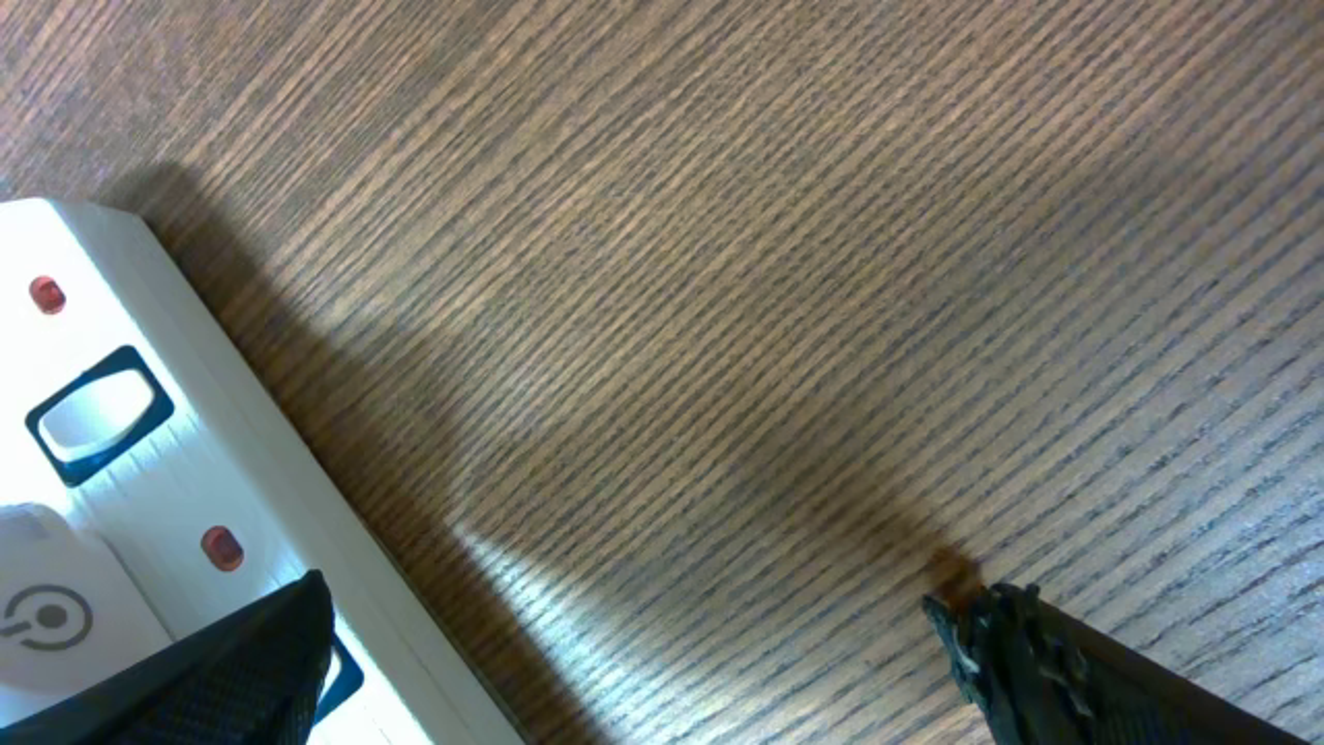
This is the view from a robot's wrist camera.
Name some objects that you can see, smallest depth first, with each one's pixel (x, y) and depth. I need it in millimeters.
white plastic object: [71, 617]; 87 mm
white plastic object: [224, 505]; 107 mm
white plastic object: [96, 416]; 109 mm

